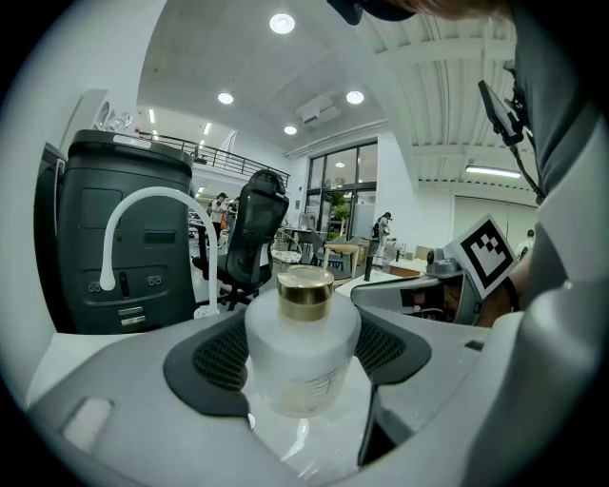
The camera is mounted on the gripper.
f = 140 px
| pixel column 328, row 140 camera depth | 5082 millimeters |
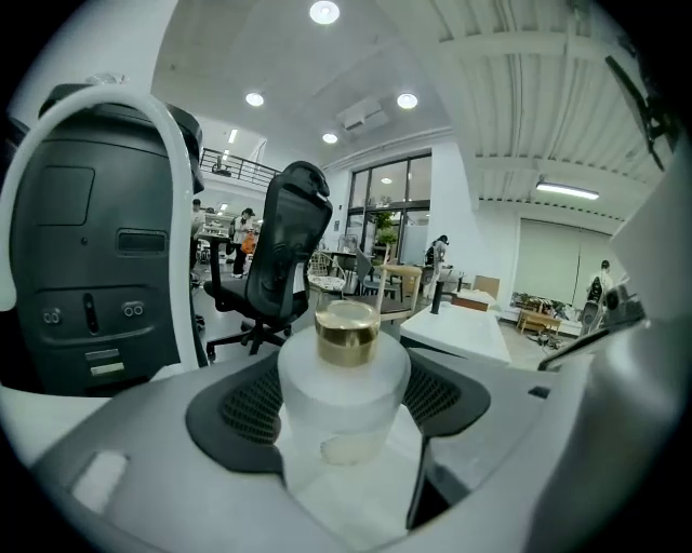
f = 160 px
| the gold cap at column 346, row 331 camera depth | 59 millimeters |
